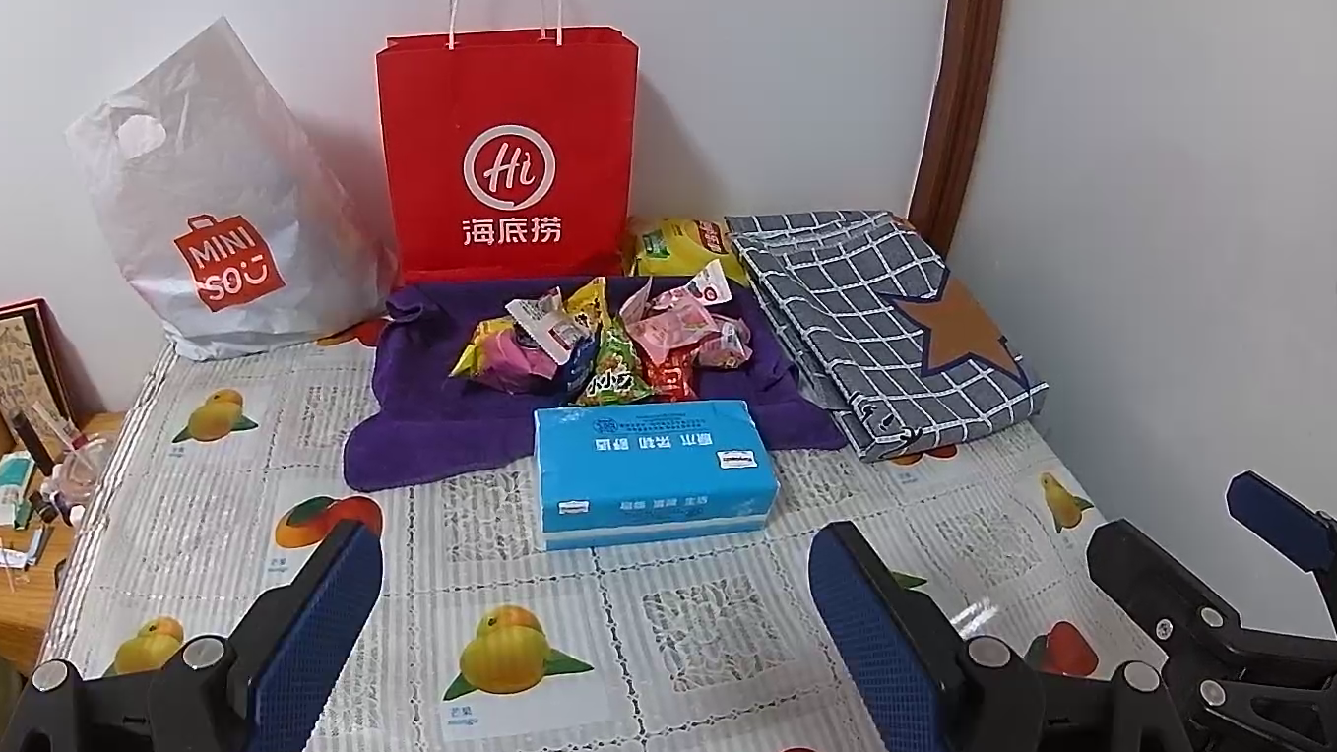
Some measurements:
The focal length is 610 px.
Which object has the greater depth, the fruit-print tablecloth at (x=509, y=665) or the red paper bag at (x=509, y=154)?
Of the pair the fruit-print tablecloth at (x=509, y=665) and the red paper bag at (x=509, y=154), the one farther out is the red paper bag.
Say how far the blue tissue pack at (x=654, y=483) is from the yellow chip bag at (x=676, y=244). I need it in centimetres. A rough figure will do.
A string stretched from the blue tissue pack at (x=654, y=483) to the yellow chip bag at (x=676, y=244) would measure 35 cm.
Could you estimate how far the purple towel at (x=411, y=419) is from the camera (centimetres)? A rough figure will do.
The purple towel at (x=411, y=419) lies at roughly 43 cm from the camera.
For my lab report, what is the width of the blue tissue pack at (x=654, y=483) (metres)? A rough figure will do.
The true width of the blue tissue pack at (x=654, y=483) is 0.09 m.
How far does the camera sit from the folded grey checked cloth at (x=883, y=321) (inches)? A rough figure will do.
In this image, the depth of the folded grey checked cloth at (x=883, y=321) is roughly 23 in.
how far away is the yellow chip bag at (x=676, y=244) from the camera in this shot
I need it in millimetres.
Relative to the camera, the yellow chip bag at (x=676, y=244) sits at a depth of 651 mm.
